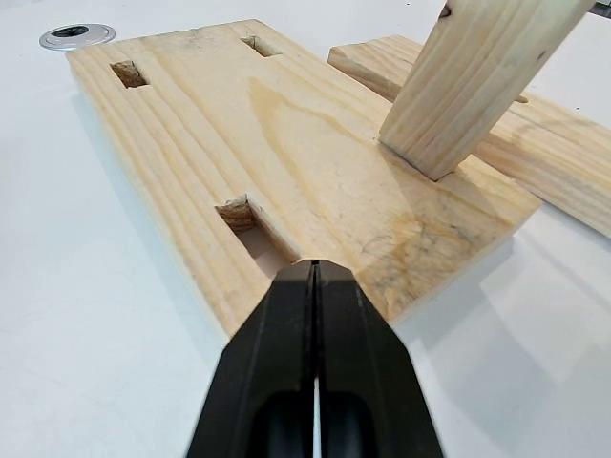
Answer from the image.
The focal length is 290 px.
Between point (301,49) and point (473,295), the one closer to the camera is point (473,295).
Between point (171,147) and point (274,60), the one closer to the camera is point (171,147).
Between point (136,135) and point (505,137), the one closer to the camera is point (136,135).
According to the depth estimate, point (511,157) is 163 millimeters from the camera.
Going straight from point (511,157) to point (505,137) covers 12 millimeters.
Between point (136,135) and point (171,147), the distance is 19 millimeters.
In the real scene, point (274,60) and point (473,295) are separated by 175 millimeters, point to point.
